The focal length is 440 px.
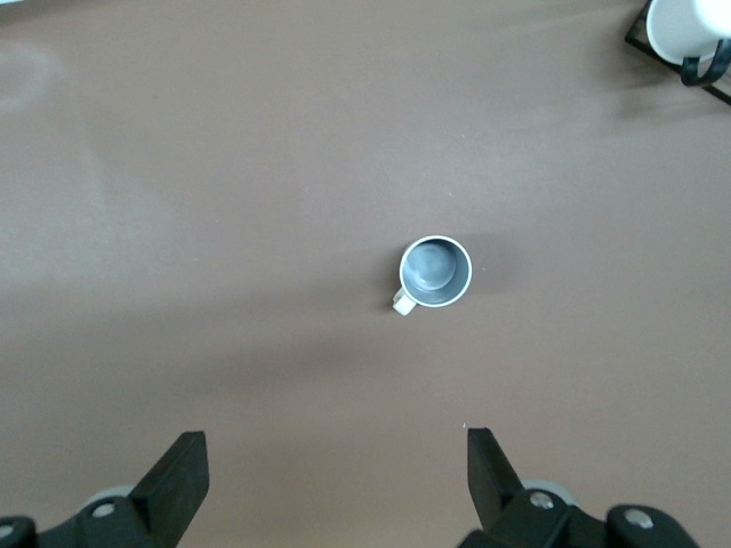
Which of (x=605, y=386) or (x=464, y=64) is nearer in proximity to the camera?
(x=464, y=64)

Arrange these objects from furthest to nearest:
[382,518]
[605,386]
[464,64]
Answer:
[382,518] > [605,386] > [464,64]

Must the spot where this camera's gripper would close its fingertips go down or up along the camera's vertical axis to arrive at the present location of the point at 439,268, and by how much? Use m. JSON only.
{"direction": "up", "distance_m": 0.069}

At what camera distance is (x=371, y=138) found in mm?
585

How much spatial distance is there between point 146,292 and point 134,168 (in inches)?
6.92

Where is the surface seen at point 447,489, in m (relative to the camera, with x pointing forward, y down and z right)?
(0.638, 0.310, 0.114)

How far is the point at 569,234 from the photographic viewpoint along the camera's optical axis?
1.912ft

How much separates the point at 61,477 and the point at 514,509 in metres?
0.813

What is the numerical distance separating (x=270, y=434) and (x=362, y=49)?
550 millimetres

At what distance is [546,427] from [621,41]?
516 millimetres

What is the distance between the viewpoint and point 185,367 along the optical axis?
25.32 inches

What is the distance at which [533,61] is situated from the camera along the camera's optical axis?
55.9 centimetres

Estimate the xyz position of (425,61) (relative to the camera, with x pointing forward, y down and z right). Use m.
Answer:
(0.568, -0.277, 0.074)

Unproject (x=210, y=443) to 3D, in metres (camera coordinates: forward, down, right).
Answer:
(0.655, 0.250, -0.235)

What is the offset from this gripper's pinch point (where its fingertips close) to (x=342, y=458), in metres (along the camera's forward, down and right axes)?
(0.480, 0.207, -0.028)

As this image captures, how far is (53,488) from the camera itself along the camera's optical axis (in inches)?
26.91

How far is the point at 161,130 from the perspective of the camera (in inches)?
23.73

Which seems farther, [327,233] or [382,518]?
[382,518]

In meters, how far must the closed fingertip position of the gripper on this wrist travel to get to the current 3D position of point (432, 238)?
0.413

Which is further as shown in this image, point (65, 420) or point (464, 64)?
point (65, 420)

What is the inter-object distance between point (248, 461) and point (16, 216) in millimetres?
490

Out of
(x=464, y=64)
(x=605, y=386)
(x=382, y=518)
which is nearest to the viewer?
(x=464, y=64)

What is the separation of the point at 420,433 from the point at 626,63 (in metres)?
0.559

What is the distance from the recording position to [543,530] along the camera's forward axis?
0.094m

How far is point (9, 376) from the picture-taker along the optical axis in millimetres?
663

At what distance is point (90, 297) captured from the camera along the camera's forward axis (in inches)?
25.17

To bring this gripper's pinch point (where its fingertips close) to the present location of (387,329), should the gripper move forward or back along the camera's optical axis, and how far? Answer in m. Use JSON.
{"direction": "forward", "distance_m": 0.452}
